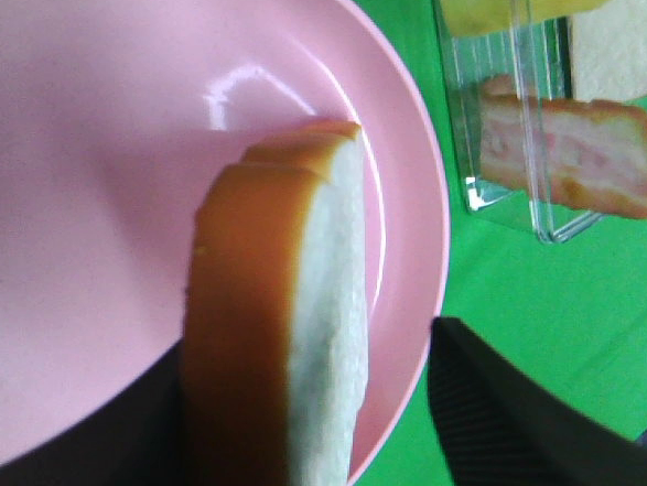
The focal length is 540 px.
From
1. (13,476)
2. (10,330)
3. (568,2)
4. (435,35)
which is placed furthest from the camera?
(435,35)

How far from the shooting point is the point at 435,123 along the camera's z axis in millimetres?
254

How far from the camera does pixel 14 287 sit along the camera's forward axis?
0.519 ft

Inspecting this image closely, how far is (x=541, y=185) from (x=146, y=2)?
164mm

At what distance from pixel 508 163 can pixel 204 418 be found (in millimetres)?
198

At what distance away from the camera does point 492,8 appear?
0.713 feet

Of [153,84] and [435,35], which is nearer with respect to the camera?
[153,84]

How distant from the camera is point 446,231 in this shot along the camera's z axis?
0.22 meters

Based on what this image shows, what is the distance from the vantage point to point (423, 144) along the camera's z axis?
209mm

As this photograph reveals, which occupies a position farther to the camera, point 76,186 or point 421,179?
point 421,179

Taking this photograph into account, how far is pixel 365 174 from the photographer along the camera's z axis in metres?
0.21

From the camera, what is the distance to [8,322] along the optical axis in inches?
6.26

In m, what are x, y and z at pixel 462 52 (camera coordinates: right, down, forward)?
(0.063, -0.087, 0.244)

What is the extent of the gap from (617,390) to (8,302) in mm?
393

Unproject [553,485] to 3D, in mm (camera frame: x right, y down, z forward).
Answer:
(26, 28, 64)

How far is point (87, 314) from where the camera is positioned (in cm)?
17.2

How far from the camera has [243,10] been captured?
17.3 centimetres

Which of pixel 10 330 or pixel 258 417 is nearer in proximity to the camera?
pixel 258 417

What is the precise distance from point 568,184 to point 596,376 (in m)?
0.21

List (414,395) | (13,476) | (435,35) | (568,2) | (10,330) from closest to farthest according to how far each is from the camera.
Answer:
(13,476) < (10,330) < (568,2) < (435,35) < (414,395)

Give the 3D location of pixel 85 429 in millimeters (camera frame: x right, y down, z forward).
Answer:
(-33, 26, 78)

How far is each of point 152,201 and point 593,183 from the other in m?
0.16
